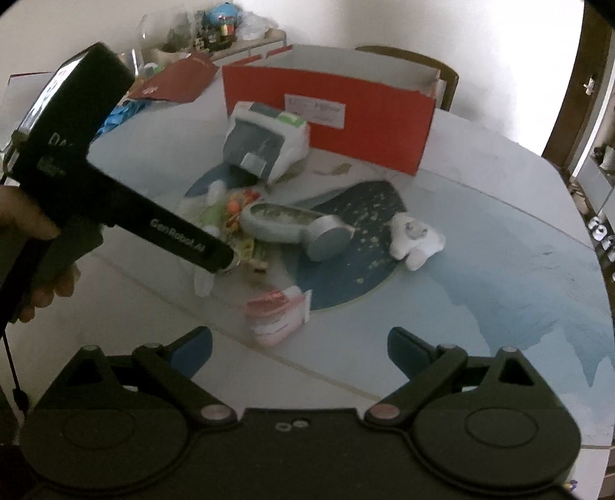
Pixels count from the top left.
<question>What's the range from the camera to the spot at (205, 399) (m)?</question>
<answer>about 0.061 metres</answer>
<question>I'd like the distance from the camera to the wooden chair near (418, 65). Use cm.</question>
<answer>about 36.5 centimetres</answer>
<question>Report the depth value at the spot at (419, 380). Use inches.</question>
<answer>about 2.7 inches</answer>
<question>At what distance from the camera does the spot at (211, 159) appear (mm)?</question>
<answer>about 350 millimetres</answer>
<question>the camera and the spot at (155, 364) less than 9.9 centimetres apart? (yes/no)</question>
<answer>yes</answer>
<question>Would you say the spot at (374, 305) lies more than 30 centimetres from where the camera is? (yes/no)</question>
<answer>no</answer>
